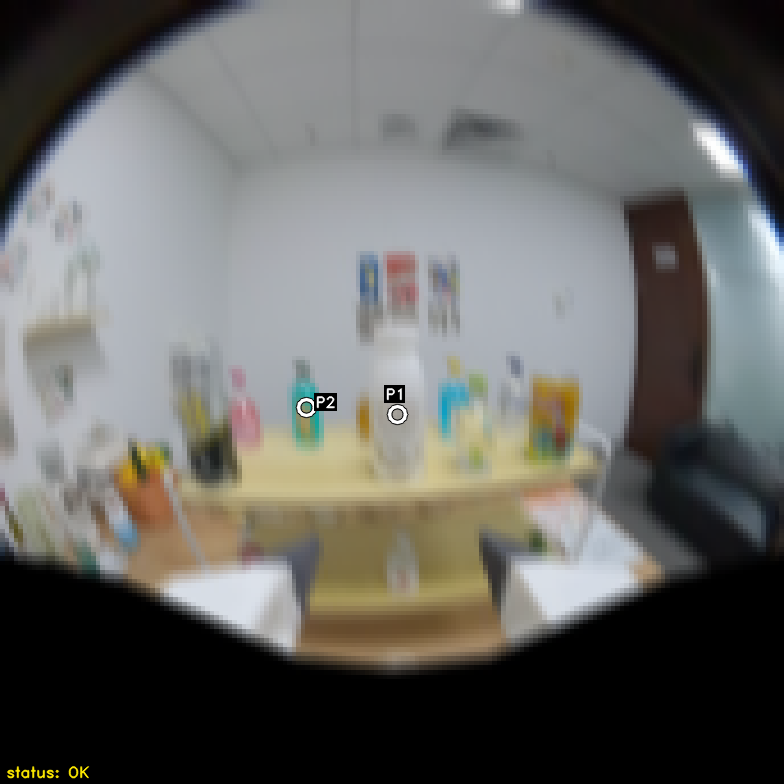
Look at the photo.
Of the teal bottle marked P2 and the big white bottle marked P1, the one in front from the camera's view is the big white bottle.
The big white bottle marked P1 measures 46 millimeters across.
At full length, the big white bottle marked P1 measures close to 147 millimeters.
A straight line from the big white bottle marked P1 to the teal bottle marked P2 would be 151 millimeters long.
